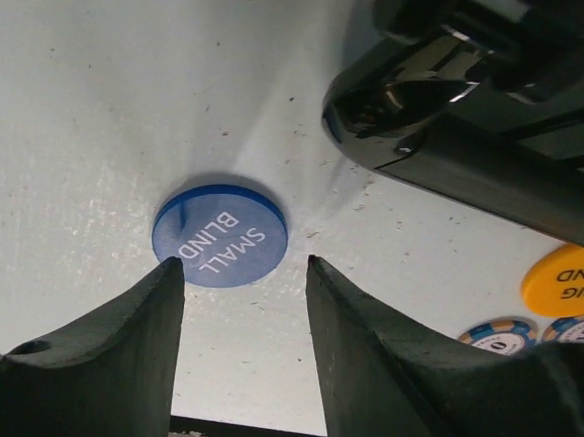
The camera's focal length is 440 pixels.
the yellow button at column 580, row 279 camera distance (cm)	17.9
the blue SMALL BLIND button at column 219, row 227 camera distance (cm)	15.1
hand lateral shift for the blue SMALL BLIND button at column 219, row 227 (cm; count right as positive)	-0.9
